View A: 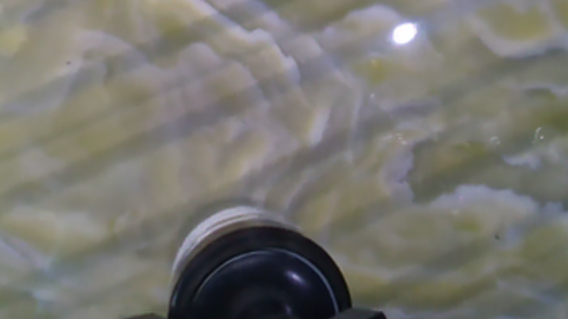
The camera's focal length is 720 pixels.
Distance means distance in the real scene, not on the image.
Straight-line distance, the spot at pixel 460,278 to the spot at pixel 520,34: 13.2 cm.
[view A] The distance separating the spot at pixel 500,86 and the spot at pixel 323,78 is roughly 9.5 cm.
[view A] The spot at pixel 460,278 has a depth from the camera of 38.1 cm.
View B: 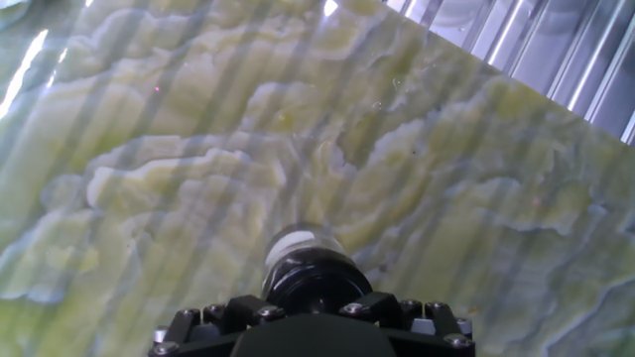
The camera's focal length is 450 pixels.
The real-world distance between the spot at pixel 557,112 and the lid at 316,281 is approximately 28.0 cm.
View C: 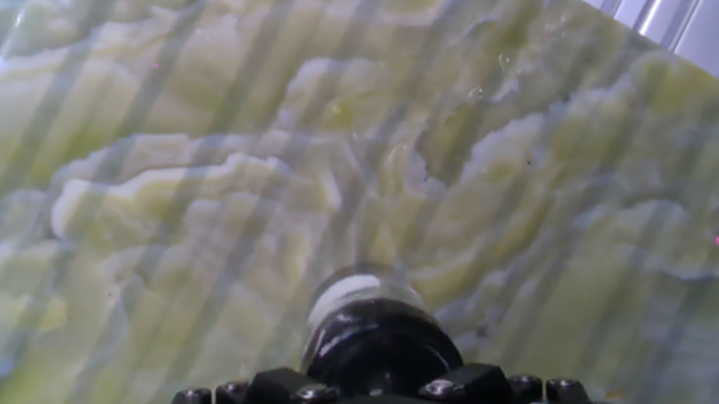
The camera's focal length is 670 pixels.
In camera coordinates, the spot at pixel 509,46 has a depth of 36.4 cm.
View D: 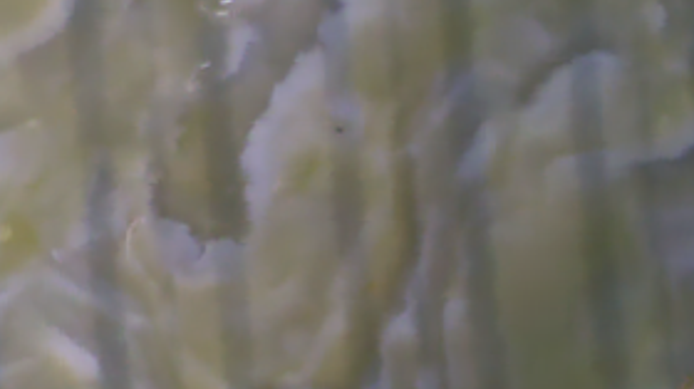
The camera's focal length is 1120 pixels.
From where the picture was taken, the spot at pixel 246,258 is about 35.8 cm away.
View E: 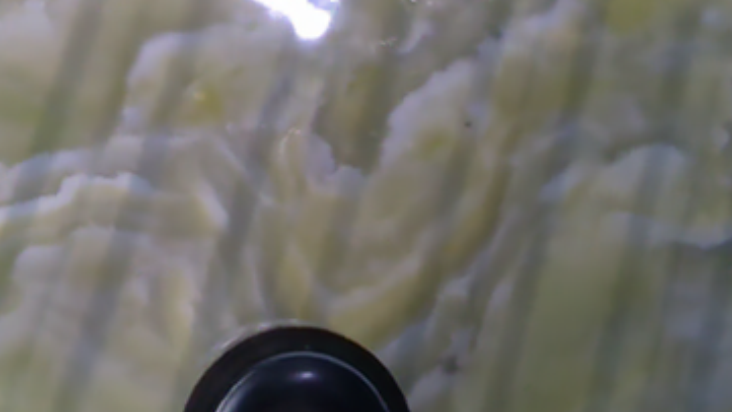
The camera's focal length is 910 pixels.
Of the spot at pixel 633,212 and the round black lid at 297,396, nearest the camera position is the round black lid at 297,396.
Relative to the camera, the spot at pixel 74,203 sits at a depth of 34.9 cm.
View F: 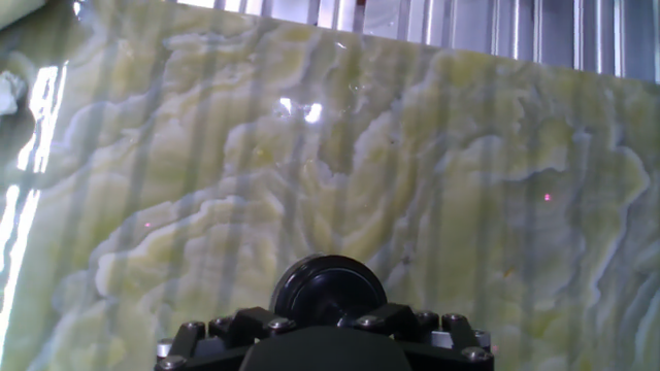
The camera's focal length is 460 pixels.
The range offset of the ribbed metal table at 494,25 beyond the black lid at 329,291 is 20.5 cm.
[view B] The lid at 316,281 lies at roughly 21.4 cm from the camera.
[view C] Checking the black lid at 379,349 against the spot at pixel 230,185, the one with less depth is the black lid at 379,349.
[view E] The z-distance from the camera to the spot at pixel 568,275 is 38.3 cm.
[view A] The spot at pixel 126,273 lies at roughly 35.3 cm from the camera.
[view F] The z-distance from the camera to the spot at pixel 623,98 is 42.3 cm.
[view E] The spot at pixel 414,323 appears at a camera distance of 36.9 cm.
